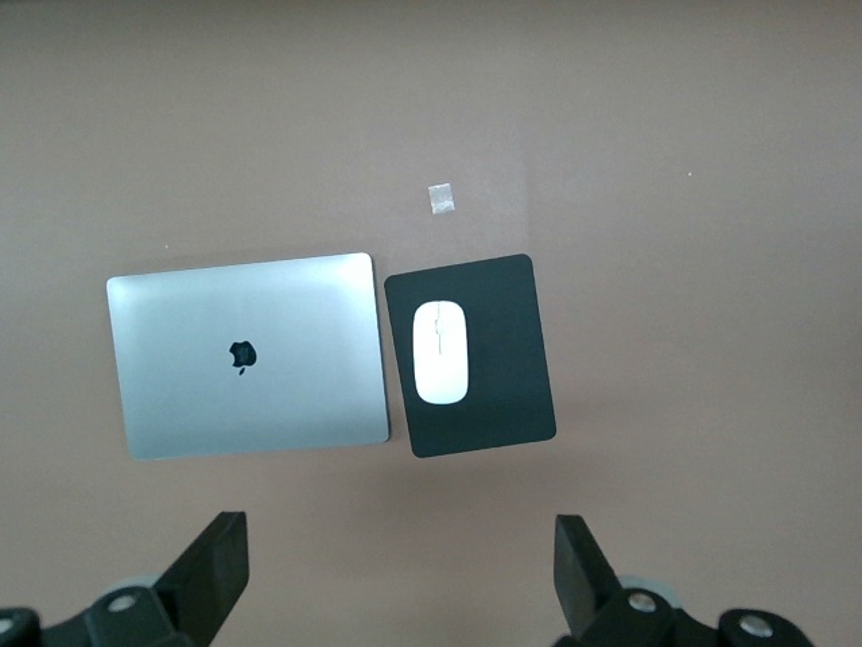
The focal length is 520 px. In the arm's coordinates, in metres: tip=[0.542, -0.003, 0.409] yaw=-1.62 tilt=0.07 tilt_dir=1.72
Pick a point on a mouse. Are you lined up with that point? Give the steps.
Mouse: at (441, 352)
Going straight down, the gripper lands at: (451, 348)
Gap right in the image ≈ -0.012 m
Gap up in the image ≈ -0.004 m
Image right, in the arm's axes = (cos(yaw), sin(yaw)) = (cos(-1.62), sin(-1.62)) = (-0.049, -0.999)
Image up, in the arm's axes = (-sin(yaw), cos(yaw)) = (0.999, -0.049)
Move = gap right × image right + gap up × image up = -0.012 × (-0.049, -0.999) + (-0.004) × (0.999, -0.049) = (-0.003, 0.012) m
Goal = tip + move = (0.542, -0.003) + (-0.003, 0.012) = (0.539, 0.009) m
Distance to move = √((-0.003)² + 0.012²) = 0.012 m
Lined up (within 0.02 m)? 0.012 < 0.02, so yes
